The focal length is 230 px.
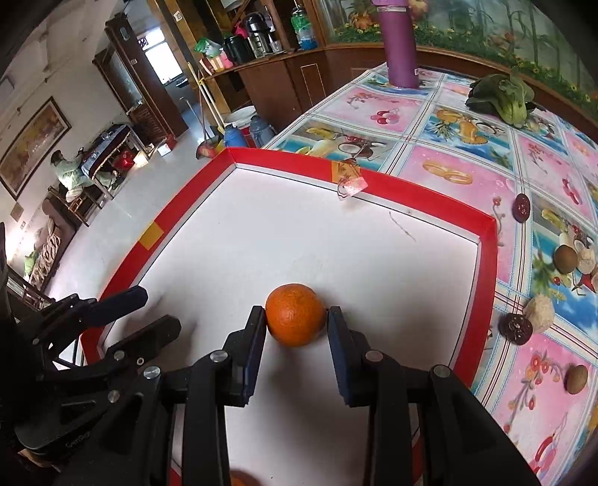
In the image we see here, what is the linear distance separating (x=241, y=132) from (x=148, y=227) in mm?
1548

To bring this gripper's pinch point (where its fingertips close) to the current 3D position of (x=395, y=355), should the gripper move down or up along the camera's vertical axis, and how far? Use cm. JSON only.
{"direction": "down", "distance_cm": 2.2}

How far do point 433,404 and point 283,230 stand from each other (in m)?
0.152

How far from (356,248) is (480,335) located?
3.92 inches

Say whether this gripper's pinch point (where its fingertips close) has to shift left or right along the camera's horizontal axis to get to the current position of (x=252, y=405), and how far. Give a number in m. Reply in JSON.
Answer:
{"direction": "left", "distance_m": 0.027}

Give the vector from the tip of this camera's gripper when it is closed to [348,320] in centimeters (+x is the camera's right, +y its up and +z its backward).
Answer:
(3.0, -0.4, -0.1)

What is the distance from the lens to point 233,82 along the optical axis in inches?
59.96

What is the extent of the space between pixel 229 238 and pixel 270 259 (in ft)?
0.149

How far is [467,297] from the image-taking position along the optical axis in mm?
117

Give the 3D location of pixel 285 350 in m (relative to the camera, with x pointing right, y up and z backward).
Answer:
(-0.006, -0.058, -0.128)

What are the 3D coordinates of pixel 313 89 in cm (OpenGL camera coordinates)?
(10.5, 98.4, -113.9)

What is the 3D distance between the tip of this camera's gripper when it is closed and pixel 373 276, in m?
0.054

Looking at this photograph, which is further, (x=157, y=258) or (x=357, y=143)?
(x=357, y=143)

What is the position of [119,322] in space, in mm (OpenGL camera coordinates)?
(-174, -69, -170)

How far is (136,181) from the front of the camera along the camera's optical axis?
2429mm

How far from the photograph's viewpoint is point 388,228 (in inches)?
6.22

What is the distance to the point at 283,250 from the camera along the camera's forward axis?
0.167 m

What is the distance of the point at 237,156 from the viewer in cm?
22.6

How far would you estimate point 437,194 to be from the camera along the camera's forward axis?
13.4 cm

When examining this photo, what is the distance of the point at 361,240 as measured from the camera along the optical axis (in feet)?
0.517

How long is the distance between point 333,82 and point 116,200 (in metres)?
2.940

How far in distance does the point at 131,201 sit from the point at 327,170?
2.795 m

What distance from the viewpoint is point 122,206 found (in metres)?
2.156

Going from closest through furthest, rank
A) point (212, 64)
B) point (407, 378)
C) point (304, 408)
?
point (407, 378), point (304, 408), point (212, 64)

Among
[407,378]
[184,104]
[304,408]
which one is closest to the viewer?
[407,378]

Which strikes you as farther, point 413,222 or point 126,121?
point 126,121

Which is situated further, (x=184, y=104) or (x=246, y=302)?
(x=184, y=104)
